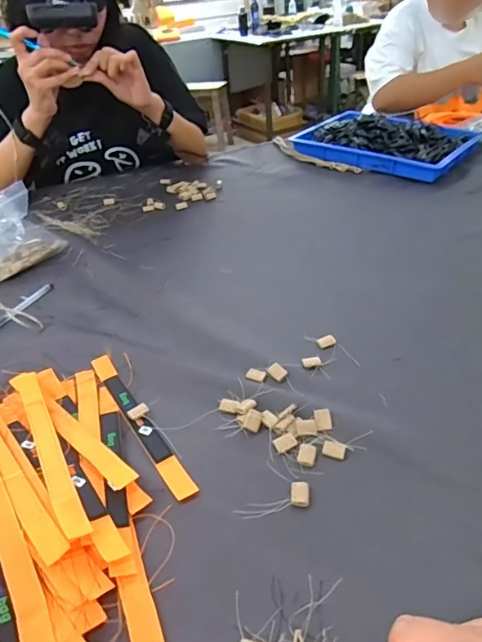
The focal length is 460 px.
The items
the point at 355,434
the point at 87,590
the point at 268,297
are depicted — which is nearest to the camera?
the point at 87,590

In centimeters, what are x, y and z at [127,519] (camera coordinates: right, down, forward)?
(-9.3, 16.3, 37.8)

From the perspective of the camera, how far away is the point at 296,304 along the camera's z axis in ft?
2.023

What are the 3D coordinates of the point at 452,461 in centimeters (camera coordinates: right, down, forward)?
(18.5, 12.3, 40.2)

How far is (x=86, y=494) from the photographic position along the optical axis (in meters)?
0.383

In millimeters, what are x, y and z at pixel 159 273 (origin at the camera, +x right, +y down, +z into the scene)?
(-122, -71, 688)

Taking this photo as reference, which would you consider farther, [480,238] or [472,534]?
[480,238]

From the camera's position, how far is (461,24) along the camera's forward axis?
128.3cm

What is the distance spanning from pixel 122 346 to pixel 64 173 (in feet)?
1.924

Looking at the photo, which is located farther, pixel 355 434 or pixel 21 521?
pixel 355 434

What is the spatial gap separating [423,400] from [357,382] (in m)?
0.067

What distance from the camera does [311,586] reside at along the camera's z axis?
33.2cm

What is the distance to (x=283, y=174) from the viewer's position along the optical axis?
37.25 inches

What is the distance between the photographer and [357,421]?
444mm

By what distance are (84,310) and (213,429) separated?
0.280 meters

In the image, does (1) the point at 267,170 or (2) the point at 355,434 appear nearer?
(2) the point at 355,434

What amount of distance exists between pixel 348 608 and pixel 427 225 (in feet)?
1.803

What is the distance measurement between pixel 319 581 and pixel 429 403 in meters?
0.211

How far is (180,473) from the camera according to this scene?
1.361ft

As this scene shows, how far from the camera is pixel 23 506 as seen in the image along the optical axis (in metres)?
0.375

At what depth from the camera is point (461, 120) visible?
3.548 feet

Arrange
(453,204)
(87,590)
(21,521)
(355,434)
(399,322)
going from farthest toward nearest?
(453,204), (399,322), (355,434), (21,521), (87,590)

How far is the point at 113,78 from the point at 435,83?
97.5 cm
